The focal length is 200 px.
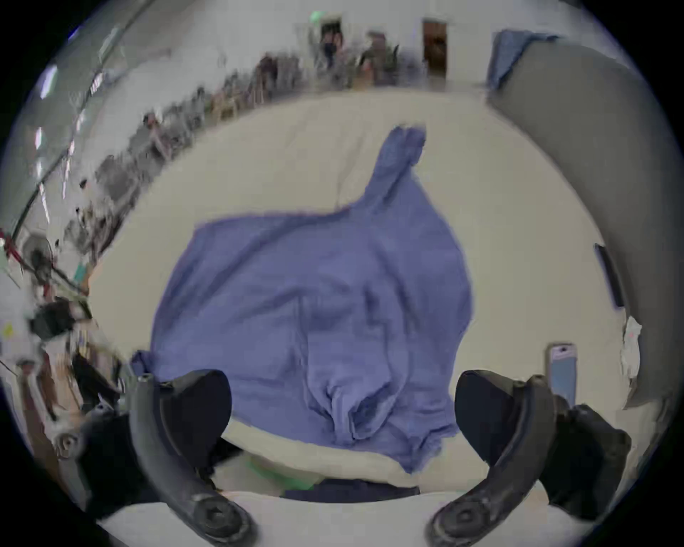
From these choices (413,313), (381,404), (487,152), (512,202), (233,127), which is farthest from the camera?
(233,127)

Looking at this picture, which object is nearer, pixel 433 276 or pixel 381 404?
pixel 381 404

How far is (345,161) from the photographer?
0.43 meters

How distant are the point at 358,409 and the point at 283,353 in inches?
4.52

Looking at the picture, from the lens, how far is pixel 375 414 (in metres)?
0.19

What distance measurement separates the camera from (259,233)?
352 mm

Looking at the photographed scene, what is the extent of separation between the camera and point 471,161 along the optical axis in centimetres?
37.8

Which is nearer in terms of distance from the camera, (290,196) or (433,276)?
(433,276)

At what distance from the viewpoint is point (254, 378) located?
8.98 inches

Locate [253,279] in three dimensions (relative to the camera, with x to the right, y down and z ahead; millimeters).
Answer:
(-140, 10, 303)

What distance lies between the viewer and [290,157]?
1.595 feet

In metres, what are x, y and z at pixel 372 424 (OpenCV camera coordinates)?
(0.033, 0.166, 0.180)

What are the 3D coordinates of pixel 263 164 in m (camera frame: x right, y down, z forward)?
(-0.224, -0.311, 0.498)

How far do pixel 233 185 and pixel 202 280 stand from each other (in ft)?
1.00

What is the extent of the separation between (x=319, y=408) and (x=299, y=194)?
14.77 inches

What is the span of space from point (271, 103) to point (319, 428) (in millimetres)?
5181

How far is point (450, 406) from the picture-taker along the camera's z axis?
17.7 cm

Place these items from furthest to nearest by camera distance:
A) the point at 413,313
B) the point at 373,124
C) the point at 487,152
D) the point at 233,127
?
the point at 233,127, the point at 373,124, the point at 487,152, the point at 413,313

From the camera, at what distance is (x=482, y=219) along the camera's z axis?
292 millimetres

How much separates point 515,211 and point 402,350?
351 mm

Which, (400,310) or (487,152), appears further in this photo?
(487,152)

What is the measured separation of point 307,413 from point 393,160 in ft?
1.58

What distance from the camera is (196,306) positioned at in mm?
297
